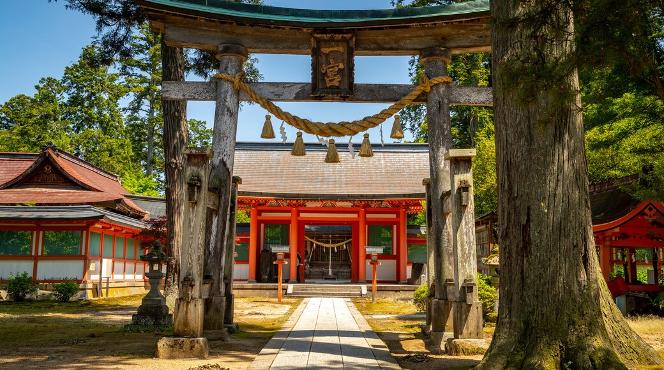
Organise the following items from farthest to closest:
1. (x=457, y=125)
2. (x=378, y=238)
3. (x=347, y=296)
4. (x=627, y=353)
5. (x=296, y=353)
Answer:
(x=457, y=125) → (x=378, y=238) → (x=347, y=296) → (x=296, y=353) → (x=627, y=353)

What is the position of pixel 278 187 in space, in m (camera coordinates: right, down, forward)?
(-2.01, 0.08, 19.12)

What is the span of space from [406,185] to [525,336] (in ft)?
52.9

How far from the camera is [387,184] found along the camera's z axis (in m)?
19.6

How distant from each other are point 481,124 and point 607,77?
45.8ft

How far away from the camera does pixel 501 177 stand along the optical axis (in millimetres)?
3912

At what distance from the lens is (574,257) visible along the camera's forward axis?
3547 mm

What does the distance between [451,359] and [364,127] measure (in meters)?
3.13

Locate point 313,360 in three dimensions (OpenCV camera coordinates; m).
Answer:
(-0.18, 1.77, 5.17)

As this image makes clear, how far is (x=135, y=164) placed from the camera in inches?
1356

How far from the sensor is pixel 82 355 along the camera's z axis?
18.8 feet

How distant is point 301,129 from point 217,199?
148 cm

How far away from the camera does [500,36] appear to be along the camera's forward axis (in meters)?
3.93

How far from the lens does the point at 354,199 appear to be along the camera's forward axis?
17.9m

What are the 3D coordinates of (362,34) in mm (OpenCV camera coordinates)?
(445, -2160, 7359)

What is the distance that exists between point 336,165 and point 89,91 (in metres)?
19.3

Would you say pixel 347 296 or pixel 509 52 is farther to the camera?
pixel 347 296

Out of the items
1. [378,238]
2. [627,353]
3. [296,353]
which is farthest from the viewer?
[378,238]

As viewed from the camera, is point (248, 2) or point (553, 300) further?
point (248, 2)

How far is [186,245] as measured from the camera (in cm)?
573

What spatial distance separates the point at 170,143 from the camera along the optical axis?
10.6 m

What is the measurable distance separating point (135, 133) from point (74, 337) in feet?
96.3

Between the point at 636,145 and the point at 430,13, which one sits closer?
the point at 430,13
